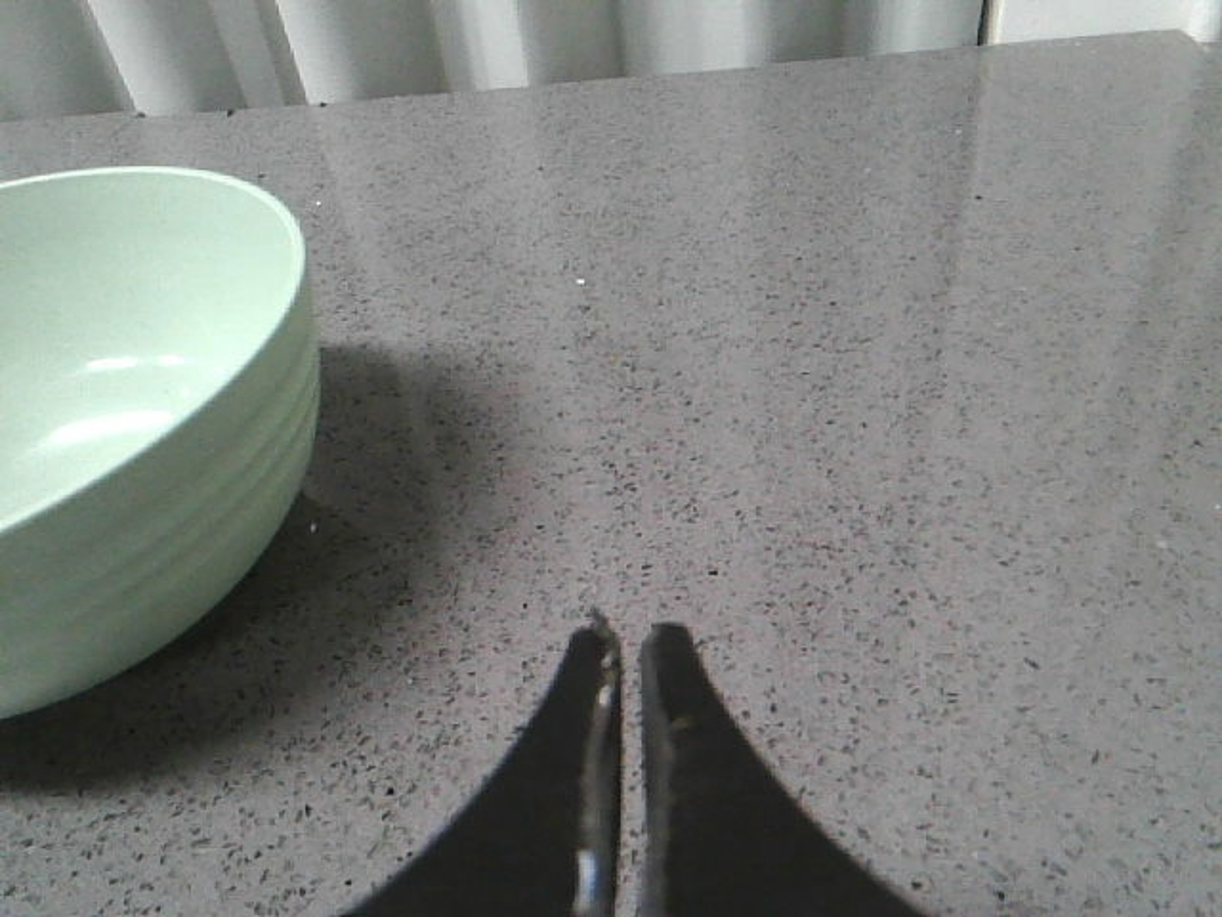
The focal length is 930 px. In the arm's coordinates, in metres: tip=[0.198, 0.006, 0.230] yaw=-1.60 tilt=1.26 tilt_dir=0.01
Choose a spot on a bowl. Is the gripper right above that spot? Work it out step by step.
Bowl: at (134, 404)
Where the gripper would land: below the picture
Offset right in the picture: about -0.184 m
Offset up in the picture: about 0.208 m
Picture right, in the arm's axes = (cos(yaw), sin(yaw)) = (cos(-1.60), sin(-1.60)) = (-0.029, -1.000)
Picture up, in the arm's axes = (-sin(yaw), cos(yaw)) = (1.000, -0.029)
Move = offset right * picture right + offset up * picture up = -0.184 * (-0.029, -1.000) + 0.208 * (1.000, -0.029) = (0.213, 0.178) m
New position = tip + move = (0.198, 0.006) + (0.213, 0.178) = (0.411, 0.184) m
Length of the move = sqrt(0.213^2 + 0.178^2) = 0.278 m
Lined up (within 0.02 m)? 0.278 >= 0.02, so no
